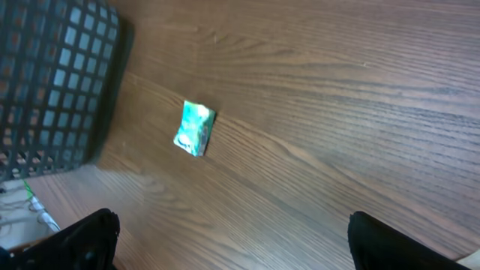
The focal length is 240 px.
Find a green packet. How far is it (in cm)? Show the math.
Location: (193, 132)
Edge pixels: (188, 151), (200, 104)
Apparent span = sqrt((200 - 188)^2 + (151 - 104)^2) = 49 px
Real span ≈ 7.4 cm
Distance from the camera = focal length * real span / apparent span = 240 * 7.4 / 49 = 36.2 cm
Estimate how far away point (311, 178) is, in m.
0.30
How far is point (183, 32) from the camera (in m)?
0.44
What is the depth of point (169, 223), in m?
0.42
